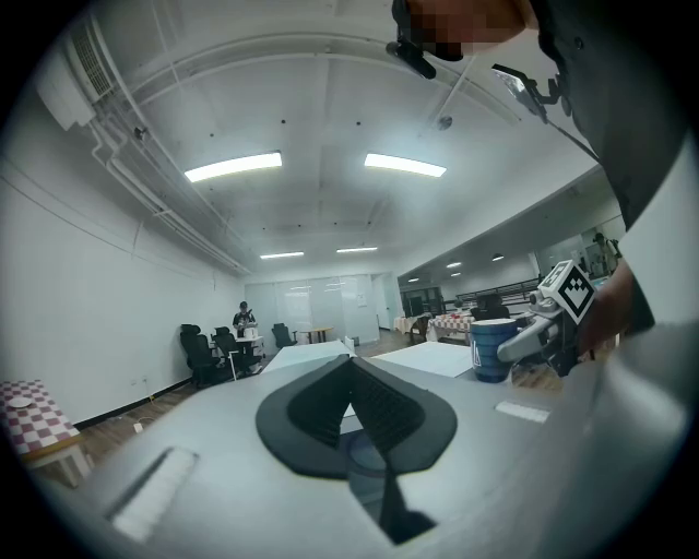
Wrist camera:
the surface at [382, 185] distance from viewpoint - 3.6 m
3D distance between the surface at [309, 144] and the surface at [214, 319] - 4.7 m
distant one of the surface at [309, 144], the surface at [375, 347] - the surface at [375, 347]
